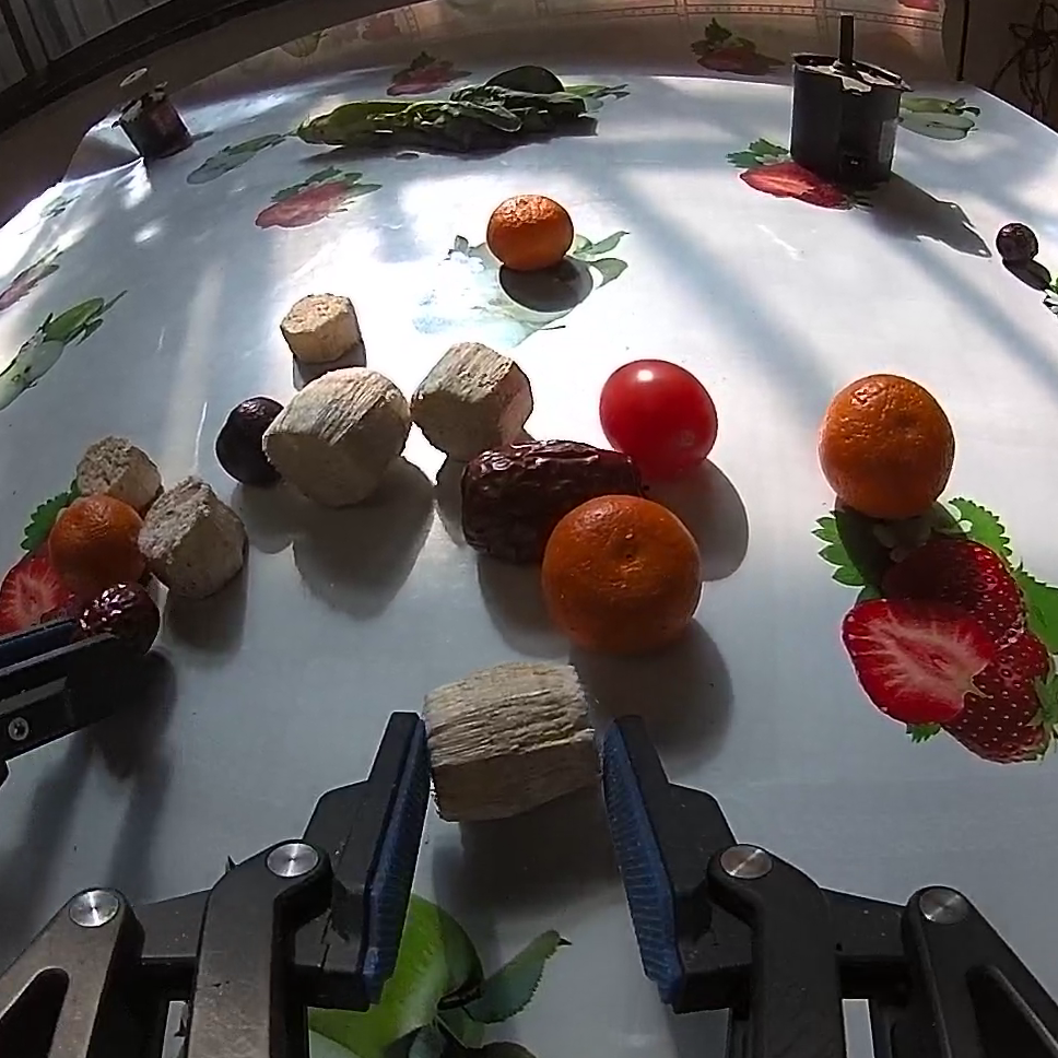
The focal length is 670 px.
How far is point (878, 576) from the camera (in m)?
0.145
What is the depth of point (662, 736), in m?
0.133
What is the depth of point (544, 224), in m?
0.226
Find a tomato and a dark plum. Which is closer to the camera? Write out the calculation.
Tomato: at (657, 415), depth ≈ 15.5 cm
Dark plum: at (249, 454), depth ≈ 18.1 cm
Depths: 15.5 < 18.1
Answer: tomato
